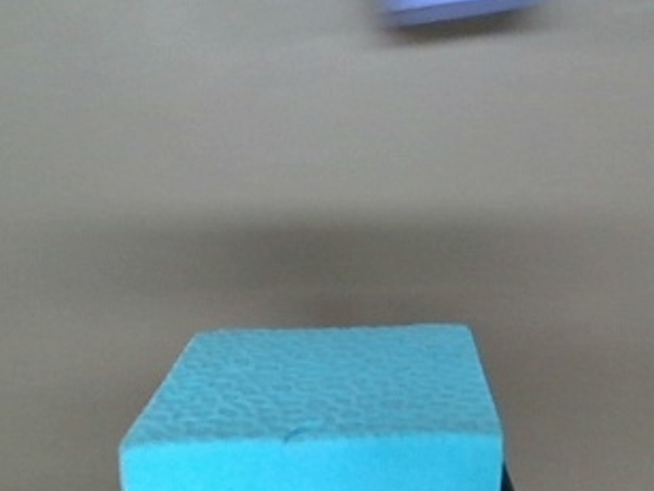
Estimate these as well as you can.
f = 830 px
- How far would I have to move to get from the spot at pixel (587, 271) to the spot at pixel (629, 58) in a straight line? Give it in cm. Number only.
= 8.7
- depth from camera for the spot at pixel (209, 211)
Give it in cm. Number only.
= 32.9
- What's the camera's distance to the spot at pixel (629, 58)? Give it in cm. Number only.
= 31.5
